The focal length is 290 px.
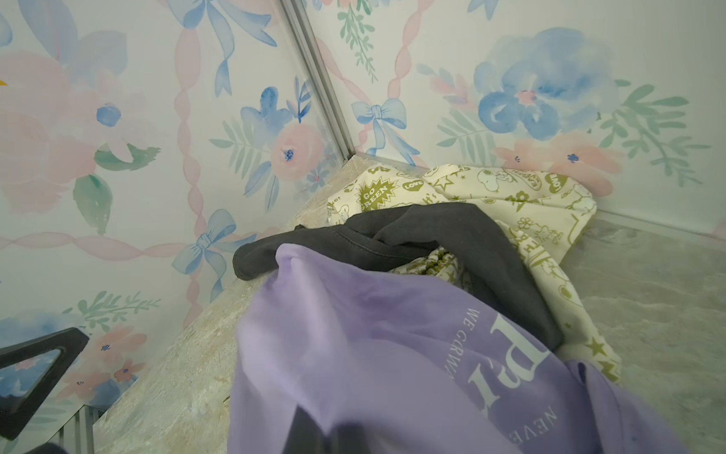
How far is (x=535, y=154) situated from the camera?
44.6 cm

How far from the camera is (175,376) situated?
45.1 centimetres

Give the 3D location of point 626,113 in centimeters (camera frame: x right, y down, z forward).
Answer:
(28.5, -11.8, 35.2)

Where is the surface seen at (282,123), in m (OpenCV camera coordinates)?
(-0.177, -0.209, 0.590)

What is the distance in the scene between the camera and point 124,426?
0.419 meters

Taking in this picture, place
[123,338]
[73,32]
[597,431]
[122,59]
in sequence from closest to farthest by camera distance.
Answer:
[597,431] → [73,32] → [122,59] → [123,338]

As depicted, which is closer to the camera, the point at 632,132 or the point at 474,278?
the point at 474,278

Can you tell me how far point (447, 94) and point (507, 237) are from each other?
24.3 cm

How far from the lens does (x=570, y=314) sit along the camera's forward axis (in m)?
0.284

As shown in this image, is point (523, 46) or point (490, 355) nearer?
point (490, 355)

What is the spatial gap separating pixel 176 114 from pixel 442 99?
439 mm

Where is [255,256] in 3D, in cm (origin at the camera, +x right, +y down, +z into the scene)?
(-18.7, 4.7, 46.9)

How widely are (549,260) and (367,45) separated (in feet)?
1.354

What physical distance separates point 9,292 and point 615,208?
0.852m

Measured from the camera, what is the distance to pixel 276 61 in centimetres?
53.8

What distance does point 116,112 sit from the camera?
372mm

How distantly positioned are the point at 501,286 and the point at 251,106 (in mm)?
504

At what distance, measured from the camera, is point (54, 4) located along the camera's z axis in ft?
0.969

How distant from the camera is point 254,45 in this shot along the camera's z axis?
496mm

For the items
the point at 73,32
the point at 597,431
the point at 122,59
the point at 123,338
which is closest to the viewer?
the point at 597,431

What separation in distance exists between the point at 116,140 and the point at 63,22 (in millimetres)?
143

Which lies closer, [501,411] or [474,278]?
[501,411]

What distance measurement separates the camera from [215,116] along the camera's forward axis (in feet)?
1.581
